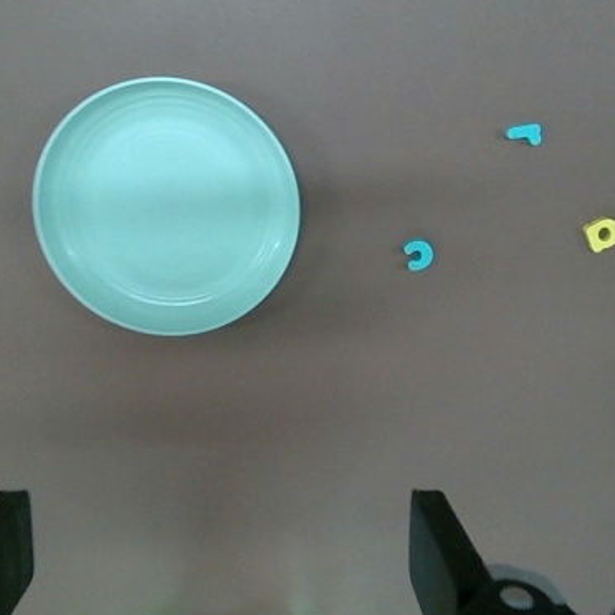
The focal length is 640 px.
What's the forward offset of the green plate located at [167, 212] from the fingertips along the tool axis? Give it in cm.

About 34.1 centimetres, forward only.

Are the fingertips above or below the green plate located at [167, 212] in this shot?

The fingertips appear below the green plate located at [167, 212] in the shot.

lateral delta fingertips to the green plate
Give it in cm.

Around 6.4 centimetres to the left.

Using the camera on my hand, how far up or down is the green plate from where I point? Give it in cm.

Just 7.1 centimetres up.

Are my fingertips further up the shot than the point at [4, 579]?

Yes.

